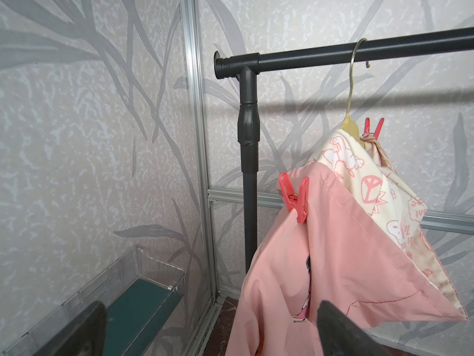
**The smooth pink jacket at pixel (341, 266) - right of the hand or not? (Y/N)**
Y

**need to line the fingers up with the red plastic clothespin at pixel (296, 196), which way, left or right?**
Right

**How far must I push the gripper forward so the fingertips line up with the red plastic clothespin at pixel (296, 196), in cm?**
Approx. 15.1 cm

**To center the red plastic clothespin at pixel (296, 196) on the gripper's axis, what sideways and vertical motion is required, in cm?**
9.2 cm to the right, then 2.6 cm down

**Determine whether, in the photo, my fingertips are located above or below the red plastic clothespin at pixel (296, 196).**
Below

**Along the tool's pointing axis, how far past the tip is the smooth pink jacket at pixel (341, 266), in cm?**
Approx. 13.7 cm

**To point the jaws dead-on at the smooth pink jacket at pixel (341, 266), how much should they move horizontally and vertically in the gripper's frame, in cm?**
15.7 cm to the right, then 11.1 cm down

